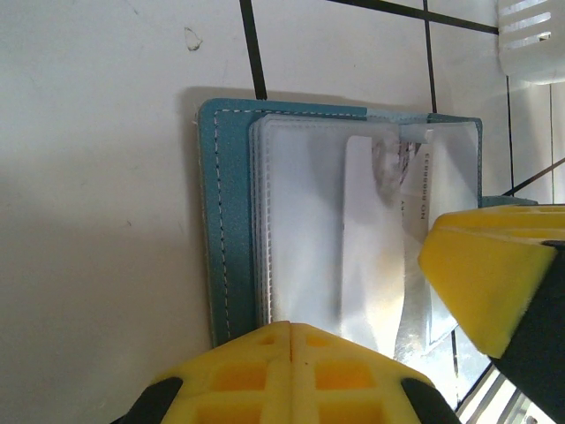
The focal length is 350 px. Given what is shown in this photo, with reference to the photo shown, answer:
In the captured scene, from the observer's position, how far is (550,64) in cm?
19.2

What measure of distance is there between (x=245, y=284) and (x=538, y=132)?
28.4 cm

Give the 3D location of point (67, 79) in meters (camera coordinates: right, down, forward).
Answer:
(-0.042, -0.026, 0.068)

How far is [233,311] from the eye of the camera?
0.09m

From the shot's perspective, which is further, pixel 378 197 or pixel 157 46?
pixel 378 197

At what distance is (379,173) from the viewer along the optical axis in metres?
0.11

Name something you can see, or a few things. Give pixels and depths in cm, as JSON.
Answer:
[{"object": "card", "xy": [371, 238], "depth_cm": 11.4}]

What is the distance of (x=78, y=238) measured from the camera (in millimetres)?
70

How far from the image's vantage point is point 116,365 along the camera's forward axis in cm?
7.6

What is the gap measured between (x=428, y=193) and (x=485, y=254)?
4.4 cm

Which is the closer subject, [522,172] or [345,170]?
[345,170]

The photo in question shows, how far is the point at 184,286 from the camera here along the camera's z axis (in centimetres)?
8.5

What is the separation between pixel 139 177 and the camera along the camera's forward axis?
7.7cm

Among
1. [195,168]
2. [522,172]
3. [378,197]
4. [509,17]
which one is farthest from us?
[522,172]

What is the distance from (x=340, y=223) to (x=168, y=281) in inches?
2.00

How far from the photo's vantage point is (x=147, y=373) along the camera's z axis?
8.0cm

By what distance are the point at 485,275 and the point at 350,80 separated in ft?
0.25

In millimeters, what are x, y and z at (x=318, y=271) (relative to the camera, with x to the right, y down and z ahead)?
(11, 16, 99)
